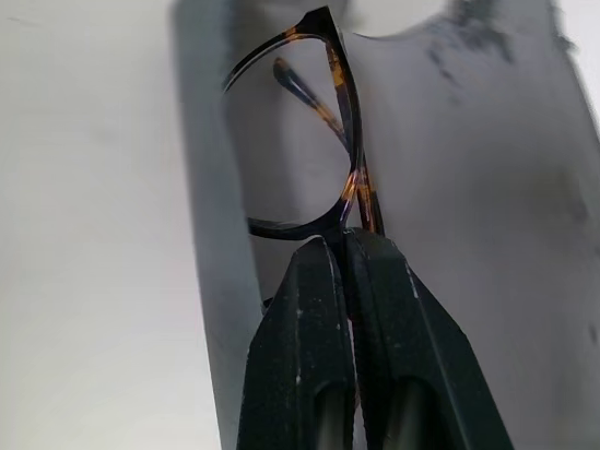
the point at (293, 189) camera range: 12.6 cm
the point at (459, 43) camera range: 16.0 cm
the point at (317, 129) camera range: 13.4 cm
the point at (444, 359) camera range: 6.0 cm
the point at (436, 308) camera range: 6.8 cm
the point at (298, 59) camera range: 13.7 cm
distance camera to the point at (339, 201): 12.4 cm
